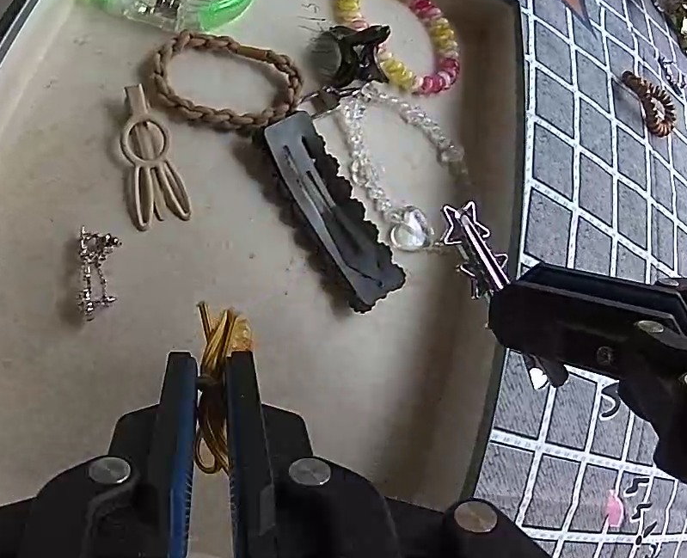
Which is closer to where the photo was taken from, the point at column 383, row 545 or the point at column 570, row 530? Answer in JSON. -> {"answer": "point at column 383, row 545"}
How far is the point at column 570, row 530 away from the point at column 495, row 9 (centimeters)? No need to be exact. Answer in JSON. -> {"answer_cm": 28}
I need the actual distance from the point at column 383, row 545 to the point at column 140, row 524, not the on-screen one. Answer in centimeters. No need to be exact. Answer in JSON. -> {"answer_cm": 4}
